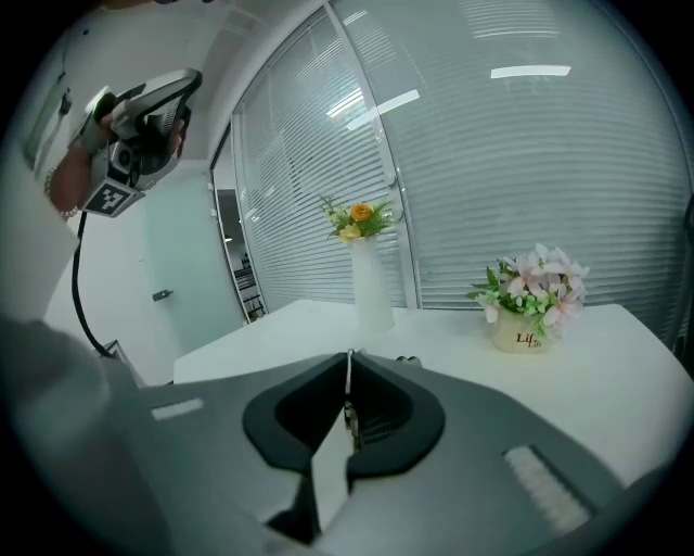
Of the spot at pixel (421, 301) and the spot at pixel (330, 346), which sits deeper in the scene? Format: JSON
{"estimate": "spot at pixel (421, 301)"}
How far does the spot at pixel (449, 200) lie from the point of view of this shot? (Unit: centimetres) Format: JSON
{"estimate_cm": 35.9}
What's the depth to the spot at pixel (363, 187)? (Unit: centimetres) Format: JSON
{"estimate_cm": 47.9}
Could you estimate how far the spot at pixel (486, 280) is from the camera? (Unit: centimetres) Format: JSON
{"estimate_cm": 35.2}
What depth does the camera see the spot at pixel (229, 318) at? (Unit: centimetres) Format: JSON
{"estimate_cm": 165.7}
please estimate depth for the spot at pixel (478, 162)
(Unit: centimetres) Format: JSON
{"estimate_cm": 28.6}
Judging from the image, how far is the spot at pixel (478, 162) from the spot at pixel (421, 301)? (Unit: centimetres) Format: JSON
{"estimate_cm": 41.0}
